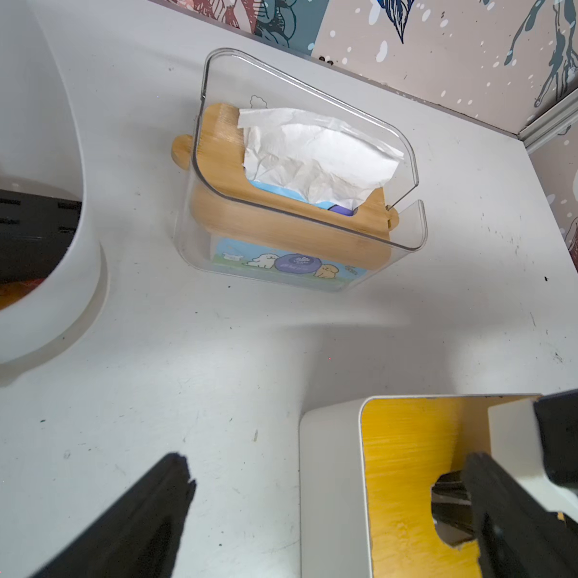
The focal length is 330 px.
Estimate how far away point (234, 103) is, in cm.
25.0
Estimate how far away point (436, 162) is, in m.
0.517
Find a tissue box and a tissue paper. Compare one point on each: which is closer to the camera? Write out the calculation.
Tissue box: at (240, 221), depth ≈ 21.5 cm
Tissue paper: at (307, 153), depth ≈ 23.7 cm
Comparison: 21.5 < 23.7
Answer: tissue box
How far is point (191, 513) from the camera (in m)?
0.216
